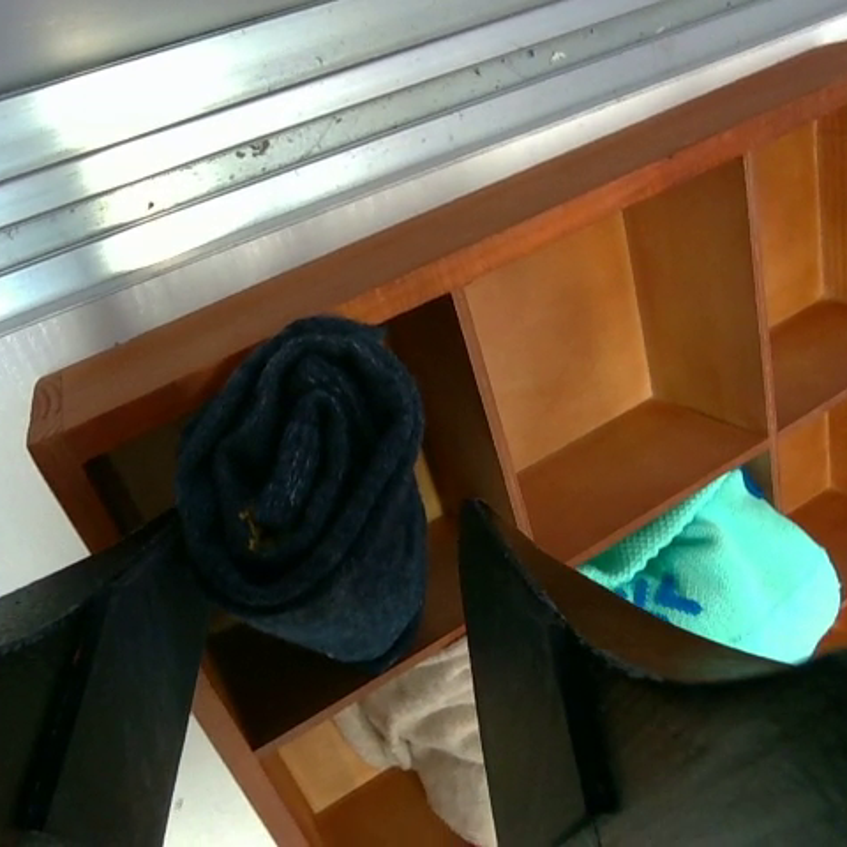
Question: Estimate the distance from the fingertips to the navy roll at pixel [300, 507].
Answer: 1.1 in

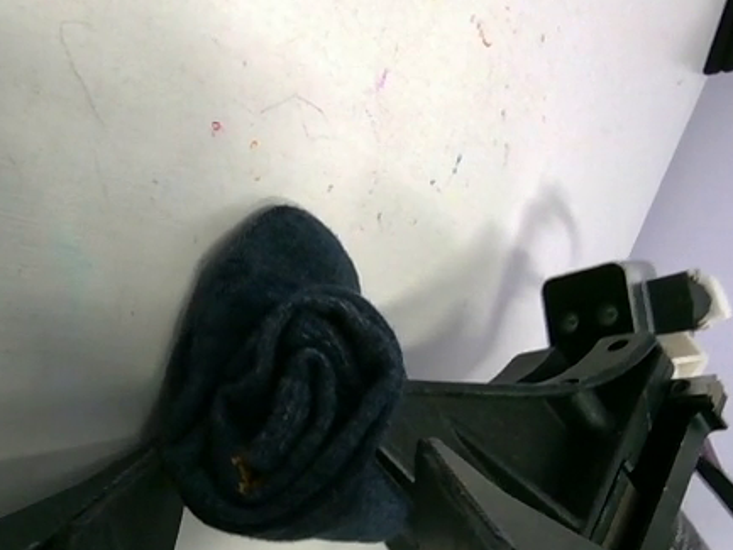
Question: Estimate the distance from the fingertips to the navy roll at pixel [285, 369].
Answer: 1.2 in

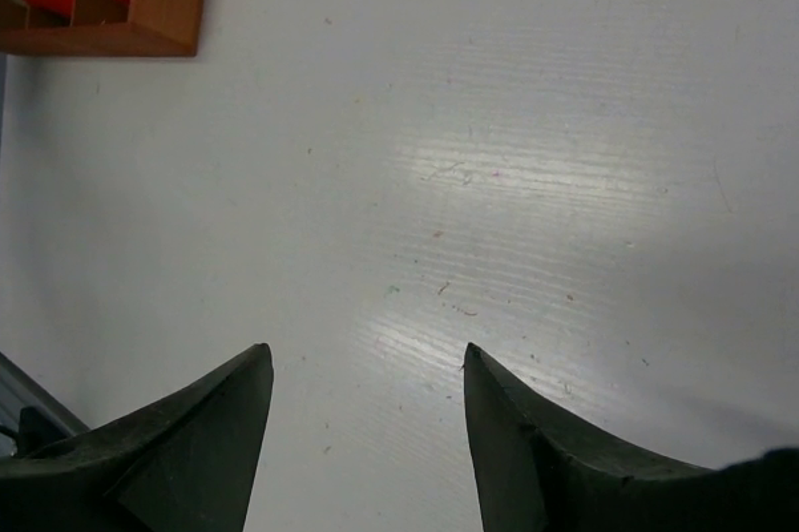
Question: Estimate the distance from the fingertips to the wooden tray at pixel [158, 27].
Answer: 12.8 in

